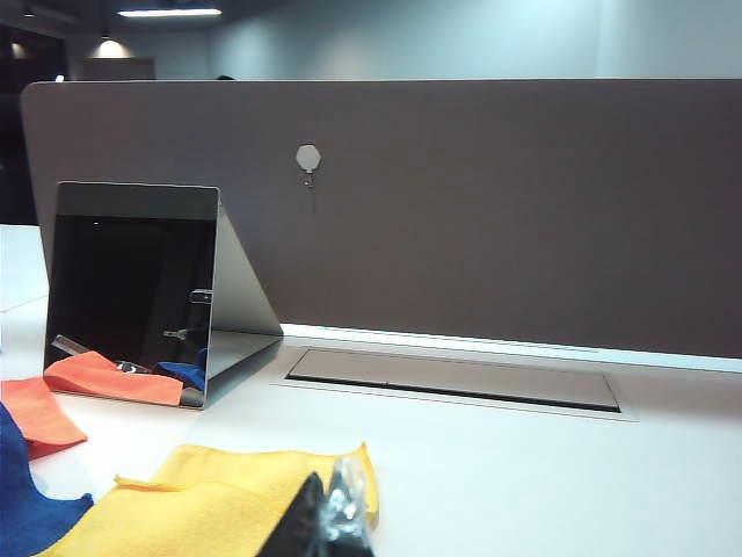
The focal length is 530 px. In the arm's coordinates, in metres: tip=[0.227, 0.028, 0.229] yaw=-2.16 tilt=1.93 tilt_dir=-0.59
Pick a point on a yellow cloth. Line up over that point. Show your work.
Yellow cloth: at (212, 501)
Where the gripper would land: below the image
Error right in the image ≈ -0.108 m
Error up in the image ≈ 0.242 m
Image right, in the arm's axes = (cos(yaw), sin(yaw)) = (cos(-2.16), sin(-2.16)) = (-0.556, -0.831)
Image up, in the arm's axes = (-sin(yaw), cos(yaw)) = (0.831, -0.556)
Move = error right · image right + error up · image up = -0.108 · (-0.556, -0.831) + 0.242 · (0.831, -0.556) = (0.261, -0.045) m
Target = tip + move = (0.227, 0.028) + (0.261, -0.045) = (0.488, -0.017) m
Length of the move = √(0.261² + (-0.045)²) = 0.265 m
Lined up before the move (within 0.02 m)? 0.265 ≥ 0.02, so no
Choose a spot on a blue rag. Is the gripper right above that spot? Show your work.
Blue rag: at (35, 521)
Where the gripper would land: below the image
Error right in the image ≈ -0.235 m
Error up in the image ≈ 0.241 m
Image right, in the arm's axes = (cos(yaw), sin(yaw)) = (cos(-2.16), sin(-2.16)) = (-0.556, -0.831)
Image up, in the arm's axes = (-sin(yaw), cos(yaw)) = (0.831, -0.556)
Move = error right · image right + error up · image up = -0.235 · (-0.556, -0.831) + 0.241 · (0.831, -0.556) = (0.331, 0.061) m
Target = tip + move = (0.227, 0.028) + (0.331, 0.061) = (0.558, 0.089) m
Length of the move = √(0.331² + 0.061²) = 0.337 m
Lined up (within 0.02 m)? 0.337 ≥ 0.02, so no
